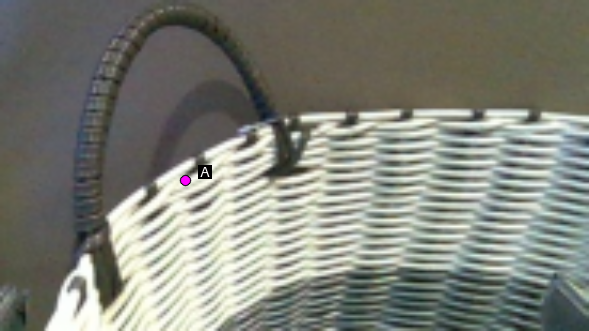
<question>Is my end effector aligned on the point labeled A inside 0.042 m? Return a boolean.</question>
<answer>false</answer>
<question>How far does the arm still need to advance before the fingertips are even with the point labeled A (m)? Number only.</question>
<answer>0.181</answer>
